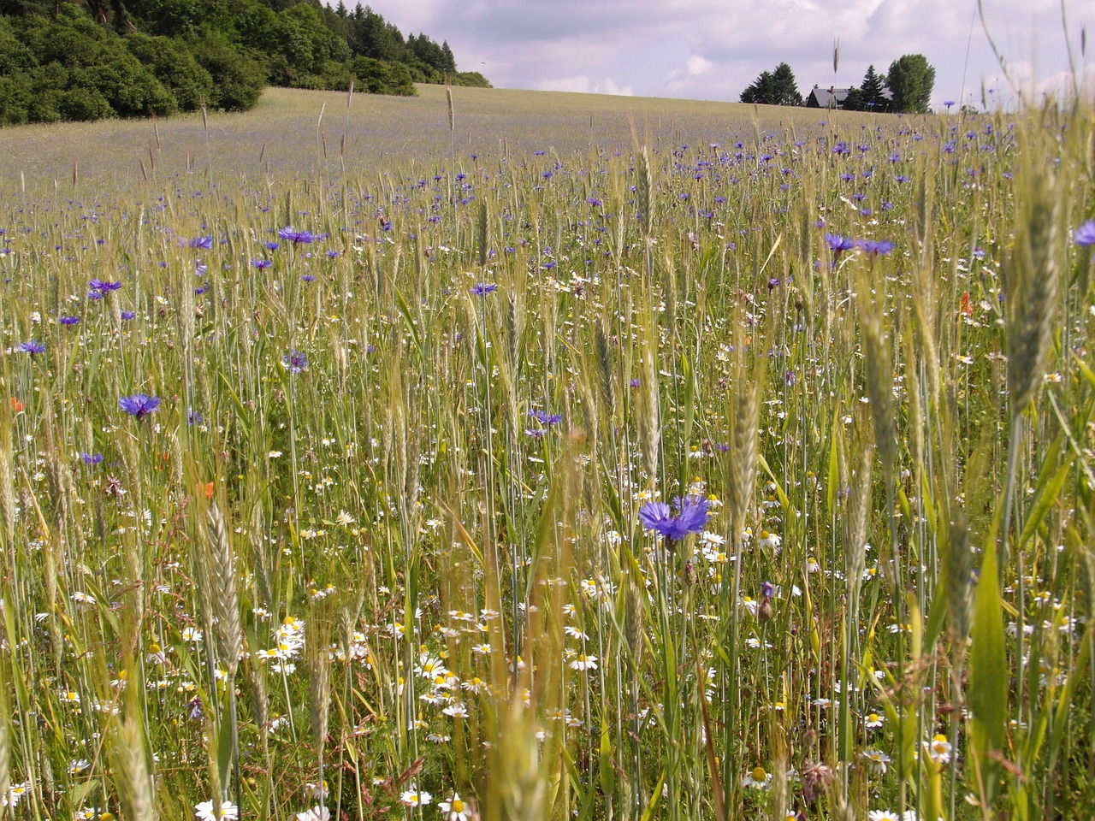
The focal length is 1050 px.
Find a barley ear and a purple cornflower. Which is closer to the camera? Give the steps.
Barley ear: at (1032, 284), depth ~ 44.6 cm
Purple cornflower: at (677, 522), depth ~ 67.2 cm
Comparison: 44.6 < 67.2
Closer: barley ear
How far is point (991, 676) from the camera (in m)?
0.440
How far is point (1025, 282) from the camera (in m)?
0.448
